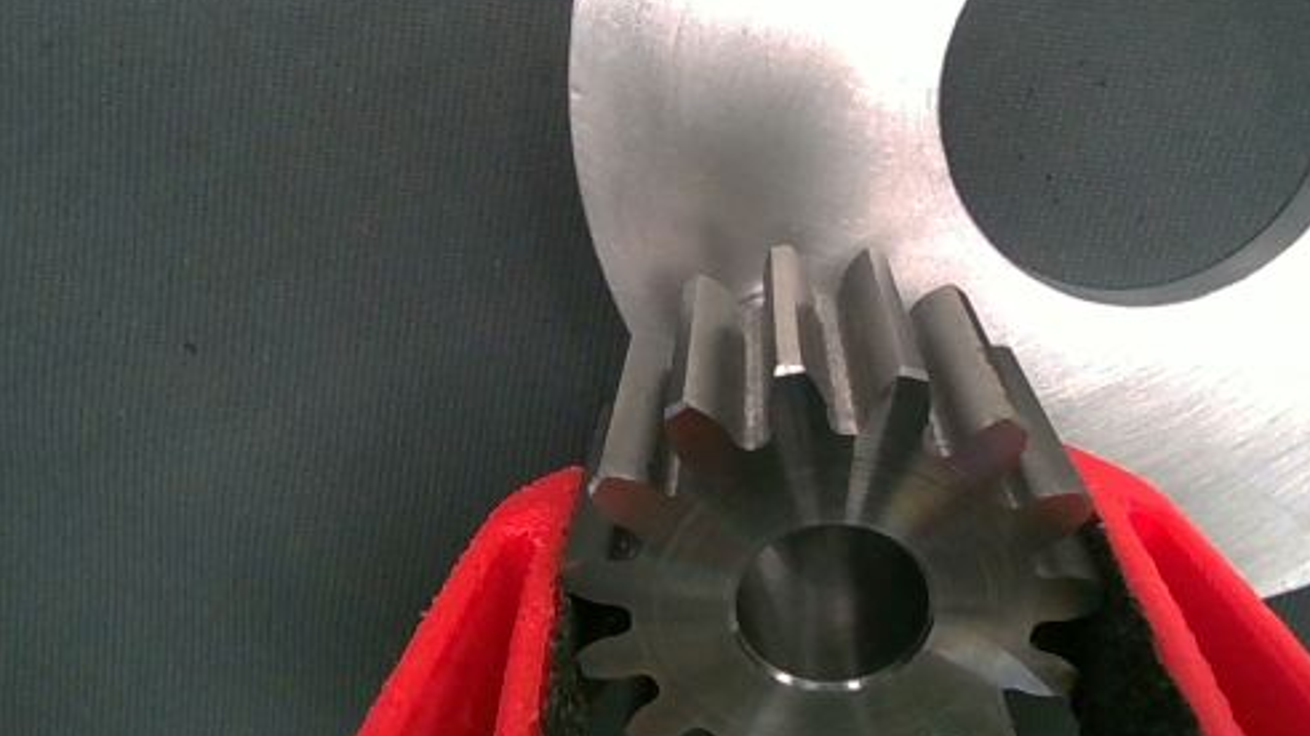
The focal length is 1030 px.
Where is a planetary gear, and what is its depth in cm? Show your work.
Location: (831, 524)
Endpoints: (591, 472), (1091, 593)
Size in the image = √((1091 − 591)² + (593 − 472)²) = 514 px
Physical size ≈ 3.9 cm
Depth = focal length × physical size ÷ size in the image = 1030 × 3.9 ÷ 514 = 7.8 cm
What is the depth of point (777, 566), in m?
0.083
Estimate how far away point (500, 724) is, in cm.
6.7
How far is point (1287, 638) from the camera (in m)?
0.070
